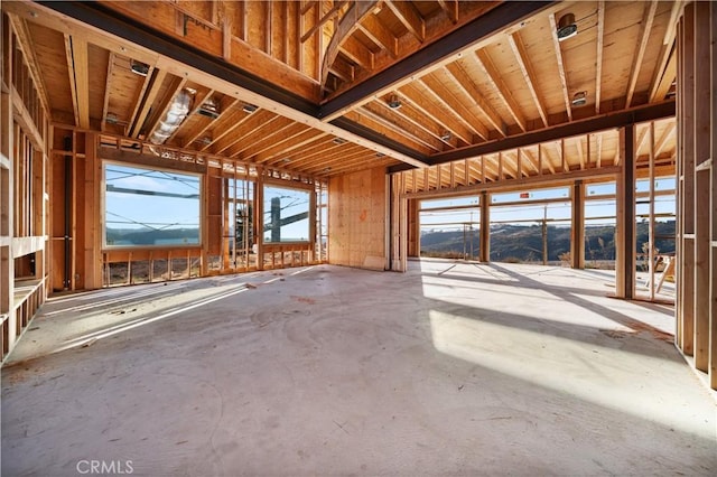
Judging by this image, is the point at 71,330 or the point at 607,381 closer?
the point at 607,381

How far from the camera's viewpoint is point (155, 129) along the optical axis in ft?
19.0

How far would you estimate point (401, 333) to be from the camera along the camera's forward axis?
3.30m

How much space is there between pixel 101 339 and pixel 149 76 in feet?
12.5

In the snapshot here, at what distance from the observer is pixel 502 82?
4414 mm

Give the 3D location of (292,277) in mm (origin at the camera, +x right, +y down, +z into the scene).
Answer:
(-1949, 1149, 7688)

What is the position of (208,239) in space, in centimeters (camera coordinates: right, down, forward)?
(-462, 2, 798)

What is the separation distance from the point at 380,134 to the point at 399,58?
8.29 feet

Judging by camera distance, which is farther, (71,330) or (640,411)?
(71,330)

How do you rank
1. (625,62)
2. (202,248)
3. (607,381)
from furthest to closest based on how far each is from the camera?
(202,248) → (625,62) → (607,381)

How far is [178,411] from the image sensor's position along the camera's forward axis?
5.98 feet

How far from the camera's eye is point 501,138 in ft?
20.7

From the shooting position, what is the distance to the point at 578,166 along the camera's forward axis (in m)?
10.1

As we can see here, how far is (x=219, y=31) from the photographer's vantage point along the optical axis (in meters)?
3.18

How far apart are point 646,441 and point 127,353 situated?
4.37 meters

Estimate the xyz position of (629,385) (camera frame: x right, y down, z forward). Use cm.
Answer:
(229, 125, 219)

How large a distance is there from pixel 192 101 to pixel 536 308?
281 inches

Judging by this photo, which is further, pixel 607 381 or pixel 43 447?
pixel 607 381

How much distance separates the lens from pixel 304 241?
410 inches

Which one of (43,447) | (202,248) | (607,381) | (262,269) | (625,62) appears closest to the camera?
(43,447)

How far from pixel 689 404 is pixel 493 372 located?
1.32m

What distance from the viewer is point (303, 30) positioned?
12.4 feet

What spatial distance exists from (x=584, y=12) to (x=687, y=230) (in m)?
2.73
